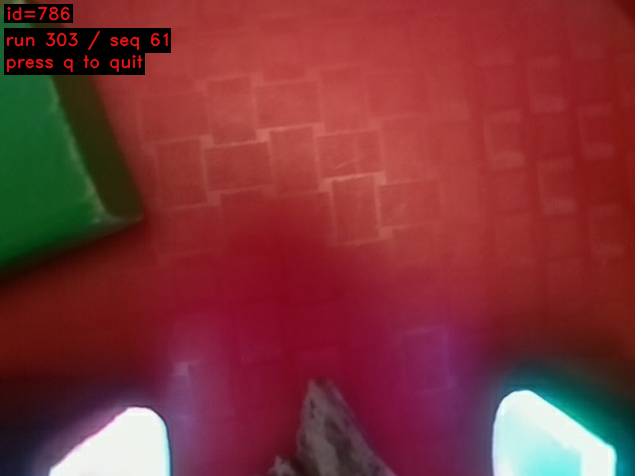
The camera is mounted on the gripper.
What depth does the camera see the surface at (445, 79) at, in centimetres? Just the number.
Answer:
8.2
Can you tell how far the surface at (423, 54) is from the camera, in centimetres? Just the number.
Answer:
8.1
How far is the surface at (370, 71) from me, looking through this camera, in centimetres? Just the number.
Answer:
8.0
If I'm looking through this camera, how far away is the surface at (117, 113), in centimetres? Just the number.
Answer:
7.5
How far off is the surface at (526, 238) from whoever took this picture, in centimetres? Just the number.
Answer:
8.2
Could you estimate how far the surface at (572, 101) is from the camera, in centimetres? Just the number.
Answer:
8.3
